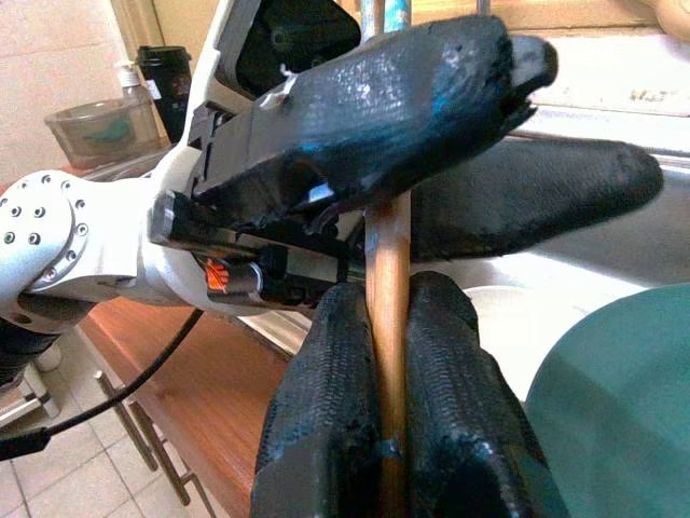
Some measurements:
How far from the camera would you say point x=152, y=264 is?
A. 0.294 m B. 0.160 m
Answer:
B
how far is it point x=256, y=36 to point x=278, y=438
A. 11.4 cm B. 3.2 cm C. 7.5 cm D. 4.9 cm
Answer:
A
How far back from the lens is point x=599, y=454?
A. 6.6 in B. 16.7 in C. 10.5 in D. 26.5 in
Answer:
A
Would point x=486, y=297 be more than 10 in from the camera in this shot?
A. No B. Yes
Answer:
B
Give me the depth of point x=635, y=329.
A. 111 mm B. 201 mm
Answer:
B
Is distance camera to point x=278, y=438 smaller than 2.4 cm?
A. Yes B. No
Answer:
B
